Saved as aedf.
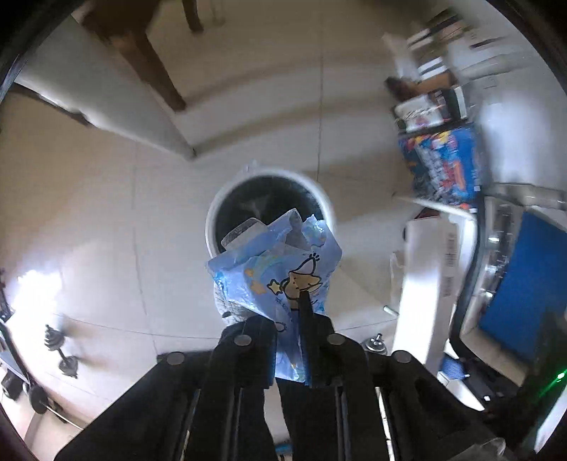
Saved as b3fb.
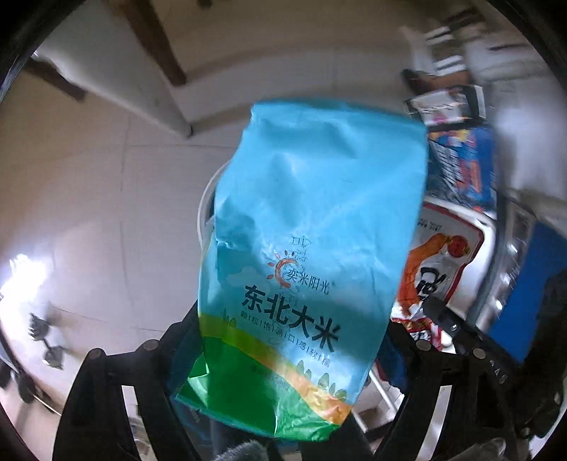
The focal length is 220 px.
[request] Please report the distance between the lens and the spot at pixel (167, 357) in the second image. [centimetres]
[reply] Roughly 6.4 centimeters.
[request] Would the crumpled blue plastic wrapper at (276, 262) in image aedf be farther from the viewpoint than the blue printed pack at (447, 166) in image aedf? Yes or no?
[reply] no
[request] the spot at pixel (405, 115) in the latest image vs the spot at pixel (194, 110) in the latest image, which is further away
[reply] That would be the spot at pixel (405, 115) in the latest image.
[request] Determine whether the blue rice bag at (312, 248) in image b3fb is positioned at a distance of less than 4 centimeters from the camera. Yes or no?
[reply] no
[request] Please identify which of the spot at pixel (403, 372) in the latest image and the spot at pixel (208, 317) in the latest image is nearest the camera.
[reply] Pretty sure it's the spot at pixel (403, 372) in the latest image.
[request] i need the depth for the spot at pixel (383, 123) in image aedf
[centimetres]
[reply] The spot at pixel (383, 123) in image aedf sits about 68.8 centimeters away.
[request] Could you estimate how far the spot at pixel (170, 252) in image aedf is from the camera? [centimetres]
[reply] It's about 63.1 centimeters away.
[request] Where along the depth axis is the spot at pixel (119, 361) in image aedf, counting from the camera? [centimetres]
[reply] It's roughly 64.1 centimeters from the lens.
